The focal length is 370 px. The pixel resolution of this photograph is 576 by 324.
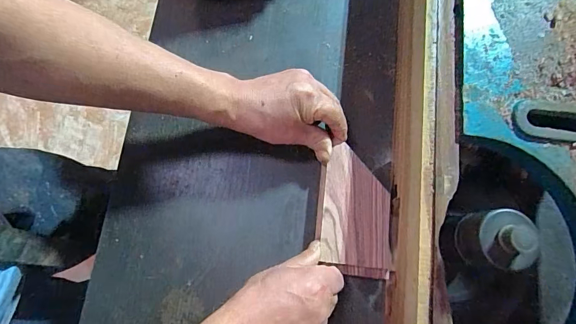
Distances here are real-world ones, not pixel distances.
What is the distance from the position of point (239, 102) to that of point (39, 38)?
167mm

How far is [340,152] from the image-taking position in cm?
40.7

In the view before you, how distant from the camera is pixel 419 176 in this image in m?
0.333

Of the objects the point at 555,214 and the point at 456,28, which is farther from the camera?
the point at 555,214

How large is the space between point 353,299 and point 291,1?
0.376 metres

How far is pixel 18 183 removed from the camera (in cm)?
50.0

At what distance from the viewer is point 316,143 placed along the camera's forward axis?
39.6 centimetres

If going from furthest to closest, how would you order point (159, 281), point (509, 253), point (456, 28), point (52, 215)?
point (52, 215) > point (159, 281) > point (456, 28) > point (509, 253)

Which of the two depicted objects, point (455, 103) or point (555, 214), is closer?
point (455, 103)

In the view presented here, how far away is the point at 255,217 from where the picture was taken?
41.5 centimetres

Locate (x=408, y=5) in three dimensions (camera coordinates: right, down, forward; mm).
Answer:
(134, -174, 407)

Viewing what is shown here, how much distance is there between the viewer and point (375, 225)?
39.4 cm

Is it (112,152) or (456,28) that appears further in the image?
(112,152)

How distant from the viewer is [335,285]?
35.2 centimetres

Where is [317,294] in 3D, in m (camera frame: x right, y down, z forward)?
(0.026, 0.119, 0.329)

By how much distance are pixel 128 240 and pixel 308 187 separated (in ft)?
0.688

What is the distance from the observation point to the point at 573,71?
18.23 inches

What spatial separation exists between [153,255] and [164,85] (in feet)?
0.630

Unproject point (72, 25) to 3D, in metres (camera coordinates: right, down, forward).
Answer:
(-0.168, -0.106, 0.285)

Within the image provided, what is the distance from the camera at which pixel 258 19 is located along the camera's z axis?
1.560 ft

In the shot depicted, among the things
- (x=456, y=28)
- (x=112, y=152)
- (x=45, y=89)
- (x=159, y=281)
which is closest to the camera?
(x=45, y=89)

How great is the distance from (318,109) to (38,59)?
241mm

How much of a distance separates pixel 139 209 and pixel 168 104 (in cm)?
14.1
